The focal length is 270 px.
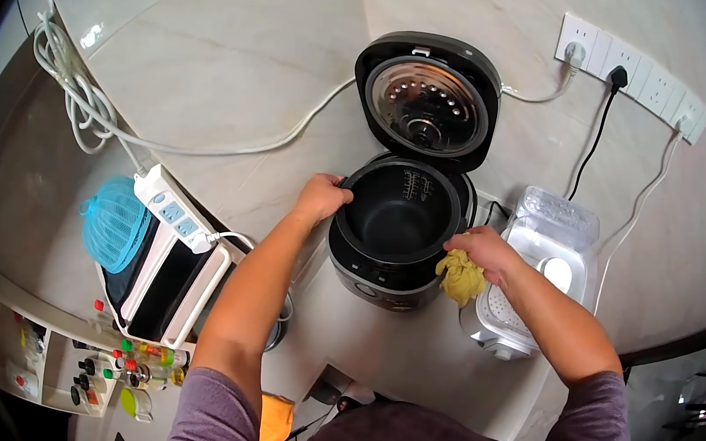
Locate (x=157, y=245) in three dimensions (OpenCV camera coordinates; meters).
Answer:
(-0.384, 0.050, 0.422)

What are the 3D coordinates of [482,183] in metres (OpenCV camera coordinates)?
(0.353, -0.100, 0.673)

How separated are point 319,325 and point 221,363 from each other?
1.439ft

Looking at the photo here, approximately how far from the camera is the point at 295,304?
2.284 ft

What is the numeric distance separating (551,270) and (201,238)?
0.602 metres

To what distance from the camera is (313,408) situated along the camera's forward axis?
44.40 inches

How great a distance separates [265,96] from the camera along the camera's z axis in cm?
35.6

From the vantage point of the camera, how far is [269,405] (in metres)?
0.548

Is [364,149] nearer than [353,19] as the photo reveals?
No

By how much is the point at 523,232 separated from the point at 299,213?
55.3 centimetres

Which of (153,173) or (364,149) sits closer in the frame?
(153,173)

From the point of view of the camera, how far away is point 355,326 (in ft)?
2.106

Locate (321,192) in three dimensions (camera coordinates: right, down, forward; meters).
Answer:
(-0.052, -0.046, 0.442)

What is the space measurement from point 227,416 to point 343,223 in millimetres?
387

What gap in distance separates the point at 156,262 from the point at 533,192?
2.569 ft

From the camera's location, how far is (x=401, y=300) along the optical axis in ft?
1.708

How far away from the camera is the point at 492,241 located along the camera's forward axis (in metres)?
0.345

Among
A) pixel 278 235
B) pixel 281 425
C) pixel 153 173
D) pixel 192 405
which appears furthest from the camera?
pixel 281 425

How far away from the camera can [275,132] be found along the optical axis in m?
0.412

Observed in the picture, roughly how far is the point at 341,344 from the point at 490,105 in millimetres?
612

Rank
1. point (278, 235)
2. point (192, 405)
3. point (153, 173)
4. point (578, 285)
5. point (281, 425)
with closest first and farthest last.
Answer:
point (192, 405) → point (153, 173) → point (278, 235) → point (578, 285) → point (281, 425)

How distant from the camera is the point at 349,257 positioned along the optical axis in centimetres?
53.3
